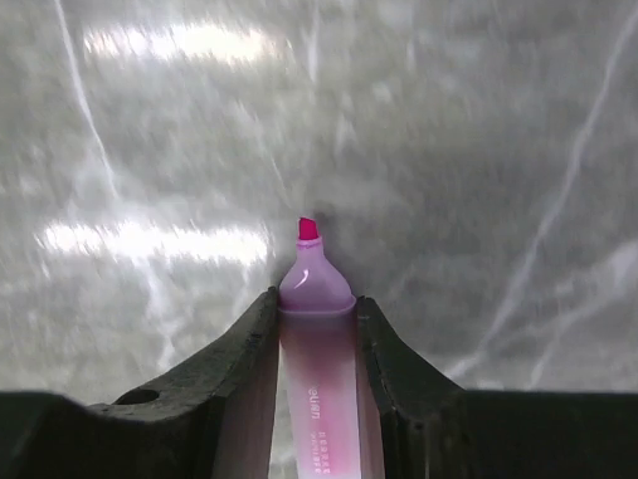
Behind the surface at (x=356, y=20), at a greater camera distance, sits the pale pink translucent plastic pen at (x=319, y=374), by 2.4 cm.
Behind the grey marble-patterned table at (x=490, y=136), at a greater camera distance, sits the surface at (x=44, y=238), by 2.2 cm.
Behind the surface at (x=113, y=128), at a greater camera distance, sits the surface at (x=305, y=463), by 2.2 cm.
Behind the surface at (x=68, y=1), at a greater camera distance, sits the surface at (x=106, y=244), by 2.4 cm.
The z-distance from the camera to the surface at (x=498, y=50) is 12.3 cm.
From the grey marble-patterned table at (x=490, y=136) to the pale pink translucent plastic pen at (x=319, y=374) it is 8.3 cm.
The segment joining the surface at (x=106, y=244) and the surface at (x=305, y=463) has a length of 9.4 cm.
